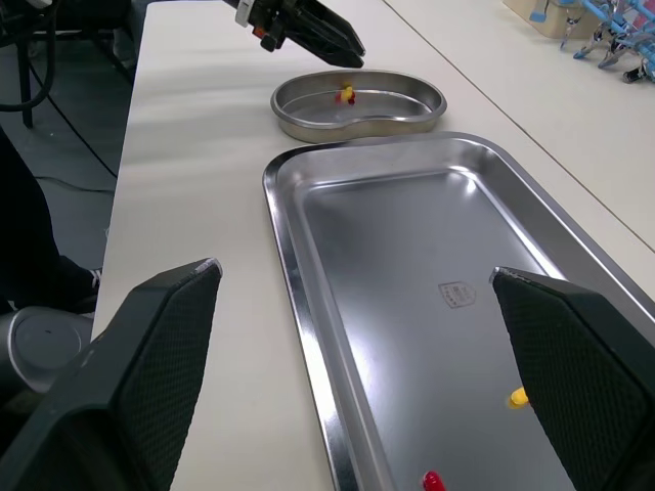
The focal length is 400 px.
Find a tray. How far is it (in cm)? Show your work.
Pixel: (394, 102)
Endpoints: (275, 112), (441, 95)
Span in the image = sqrt((441 - 275)^2 + (112 - 95)^2) = 167 px
Actual span: about 17.6 cm
Distance from the camera = focal length * actual span / span in the image = 400 * 17.6 / 167 = 42.2 cm
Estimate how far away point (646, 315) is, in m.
0.229
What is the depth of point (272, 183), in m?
0.320
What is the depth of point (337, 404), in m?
0.193
